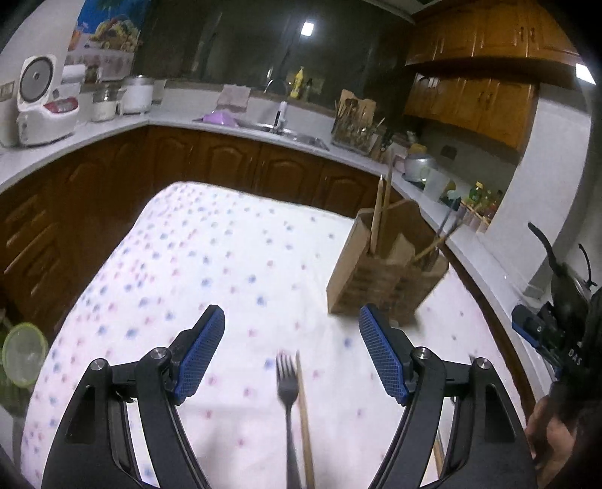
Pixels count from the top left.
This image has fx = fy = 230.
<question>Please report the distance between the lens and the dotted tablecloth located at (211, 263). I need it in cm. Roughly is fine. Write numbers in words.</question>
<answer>Thirty-five centimetres.</answer>
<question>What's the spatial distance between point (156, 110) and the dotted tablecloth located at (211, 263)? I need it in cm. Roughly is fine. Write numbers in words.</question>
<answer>One hundred sixty-eight centimetres.</answer>
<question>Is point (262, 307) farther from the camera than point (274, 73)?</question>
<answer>No.</answer>
